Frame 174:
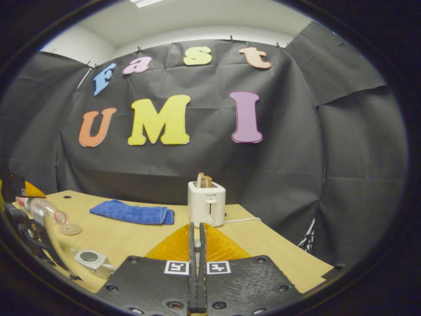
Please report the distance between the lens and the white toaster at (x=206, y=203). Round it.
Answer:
Around 0.46 m
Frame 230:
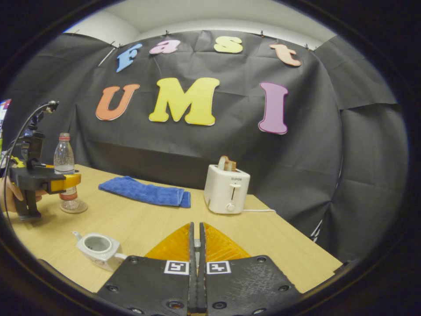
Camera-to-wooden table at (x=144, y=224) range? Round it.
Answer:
Around 0.31 m
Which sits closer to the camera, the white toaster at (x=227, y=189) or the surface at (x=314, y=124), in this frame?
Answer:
The white toaster at (x=227, y=189)
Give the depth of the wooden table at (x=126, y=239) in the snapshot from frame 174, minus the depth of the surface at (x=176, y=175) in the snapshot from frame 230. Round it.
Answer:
-0.43 m
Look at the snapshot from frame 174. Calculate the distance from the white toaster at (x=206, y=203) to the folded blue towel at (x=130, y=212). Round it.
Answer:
Around 0.34 m
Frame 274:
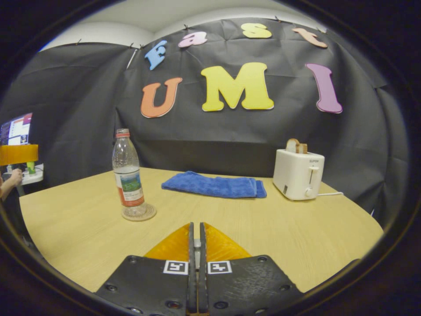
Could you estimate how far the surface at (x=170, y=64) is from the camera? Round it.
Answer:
Around 0.74 m
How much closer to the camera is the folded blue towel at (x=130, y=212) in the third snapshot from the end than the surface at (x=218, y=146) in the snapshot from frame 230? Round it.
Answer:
0.19 m
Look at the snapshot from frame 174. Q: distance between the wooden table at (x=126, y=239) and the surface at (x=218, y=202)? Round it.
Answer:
Around 0.33 m
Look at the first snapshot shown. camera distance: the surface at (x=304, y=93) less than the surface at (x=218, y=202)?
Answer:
No
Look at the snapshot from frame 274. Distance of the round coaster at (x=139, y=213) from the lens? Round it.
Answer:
Around 0.30 m
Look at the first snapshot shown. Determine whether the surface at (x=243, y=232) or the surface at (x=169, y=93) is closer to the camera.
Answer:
The surface at (x=243, y=232)
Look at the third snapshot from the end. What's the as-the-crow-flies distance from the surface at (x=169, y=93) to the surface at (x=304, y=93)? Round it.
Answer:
Around 0.77 m
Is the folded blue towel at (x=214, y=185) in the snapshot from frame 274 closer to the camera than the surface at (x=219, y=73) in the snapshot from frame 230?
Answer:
Yes
